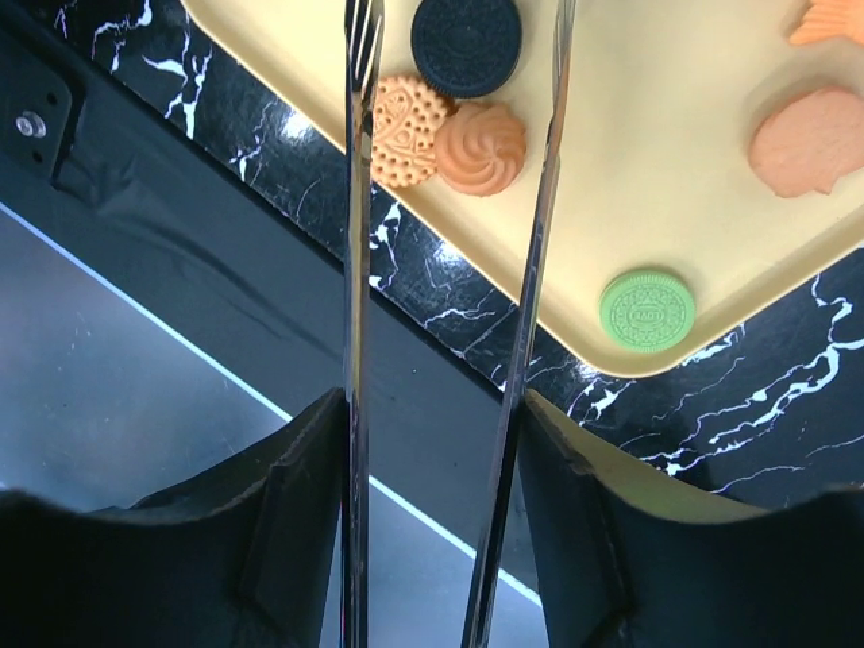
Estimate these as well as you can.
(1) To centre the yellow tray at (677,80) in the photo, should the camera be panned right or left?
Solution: Right.
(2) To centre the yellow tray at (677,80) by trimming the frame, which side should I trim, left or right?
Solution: Left.
